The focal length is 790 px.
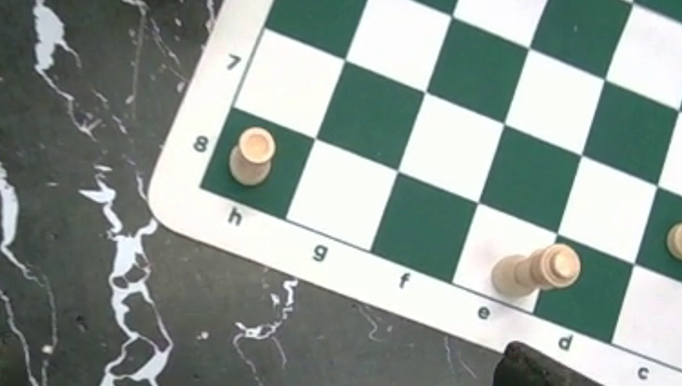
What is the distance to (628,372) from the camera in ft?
1.108

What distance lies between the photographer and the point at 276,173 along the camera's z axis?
32.4 centimetres

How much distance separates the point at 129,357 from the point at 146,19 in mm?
140

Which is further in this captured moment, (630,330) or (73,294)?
(630,330)

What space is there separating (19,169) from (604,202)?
0.246 meters

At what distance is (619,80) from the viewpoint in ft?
1.191

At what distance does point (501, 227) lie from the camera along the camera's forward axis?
339 millimetres

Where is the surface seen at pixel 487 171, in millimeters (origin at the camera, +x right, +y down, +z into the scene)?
(61, -8, 342)

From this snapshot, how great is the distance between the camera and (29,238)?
29.9 centimetres

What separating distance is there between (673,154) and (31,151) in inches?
10.83

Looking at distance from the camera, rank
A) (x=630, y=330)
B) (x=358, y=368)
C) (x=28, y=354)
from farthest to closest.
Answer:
1. (x=630, y=330)
2. (x=358, y=368)
3. (x=28, y=354)

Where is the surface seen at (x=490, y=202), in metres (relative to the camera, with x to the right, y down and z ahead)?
(0.063, 0.005, 0.340)

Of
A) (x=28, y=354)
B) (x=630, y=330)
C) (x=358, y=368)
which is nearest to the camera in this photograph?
(x=28, y=354)

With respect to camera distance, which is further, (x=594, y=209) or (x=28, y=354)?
(x=594, y=209)

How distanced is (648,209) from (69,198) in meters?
0.246

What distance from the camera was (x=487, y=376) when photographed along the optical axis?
32.6 centimetres

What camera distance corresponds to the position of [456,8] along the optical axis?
0.354 m

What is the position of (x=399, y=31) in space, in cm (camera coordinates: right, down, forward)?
(2.4, -6.8, 34.7)

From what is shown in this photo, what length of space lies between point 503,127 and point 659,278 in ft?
0.307

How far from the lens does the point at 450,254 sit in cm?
33.2

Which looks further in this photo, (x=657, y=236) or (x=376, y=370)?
(x=657, y=236)

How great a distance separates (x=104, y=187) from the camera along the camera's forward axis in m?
0.309

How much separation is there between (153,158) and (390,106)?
0.335 ft
